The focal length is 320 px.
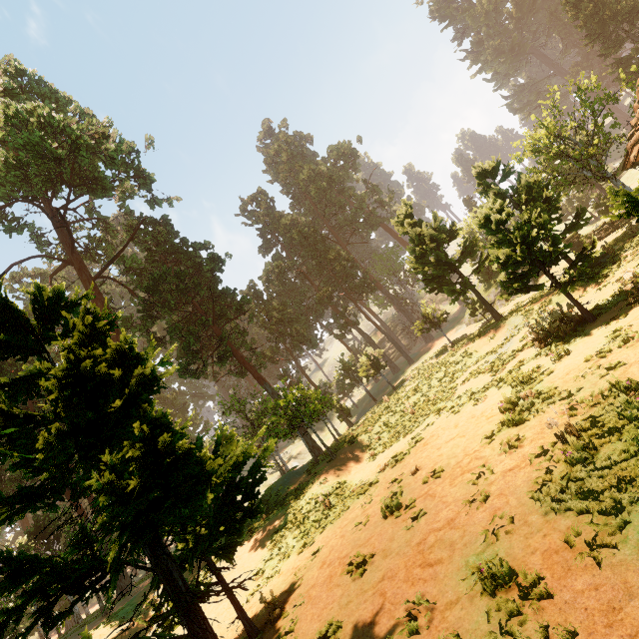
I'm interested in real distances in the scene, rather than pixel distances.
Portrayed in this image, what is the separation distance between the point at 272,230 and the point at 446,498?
46994 millimetres

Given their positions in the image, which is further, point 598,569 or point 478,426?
point 478,426

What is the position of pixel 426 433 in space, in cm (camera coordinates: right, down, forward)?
(471, 502, 1402)

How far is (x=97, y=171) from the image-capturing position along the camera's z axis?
89.0 feet

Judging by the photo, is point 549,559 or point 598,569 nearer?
point 598,569

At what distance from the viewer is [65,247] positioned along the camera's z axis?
2831 centimetres

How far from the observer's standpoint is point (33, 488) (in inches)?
195

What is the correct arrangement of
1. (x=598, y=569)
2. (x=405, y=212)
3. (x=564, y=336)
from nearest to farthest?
(x=598, y=569)
(x=564, y=336)
(x=405, y=212)

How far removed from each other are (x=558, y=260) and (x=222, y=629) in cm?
1804

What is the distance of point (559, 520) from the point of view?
5.25 meters

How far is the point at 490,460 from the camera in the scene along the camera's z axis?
332 inches

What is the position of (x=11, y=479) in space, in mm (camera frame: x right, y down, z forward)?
(-21646, 11262, 22453)

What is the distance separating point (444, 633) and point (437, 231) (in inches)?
925

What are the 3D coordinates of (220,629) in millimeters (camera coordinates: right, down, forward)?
(-3430, 10704, 11031)

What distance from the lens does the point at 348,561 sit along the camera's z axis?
883 cm

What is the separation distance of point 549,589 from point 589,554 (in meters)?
0.73

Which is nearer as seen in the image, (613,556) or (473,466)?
(613,556)

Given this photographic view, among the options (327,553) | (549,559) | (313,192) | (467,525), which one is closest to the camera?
(549,559)

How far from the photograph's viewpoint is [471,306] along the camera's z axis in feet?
102

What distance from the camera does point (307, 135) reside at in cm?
6512

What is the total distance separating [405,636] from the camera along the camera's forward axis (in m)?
5.33

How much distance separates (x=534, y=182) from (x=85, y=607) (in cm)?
5371

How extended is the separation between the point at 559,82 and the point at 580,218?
9304 centimetres
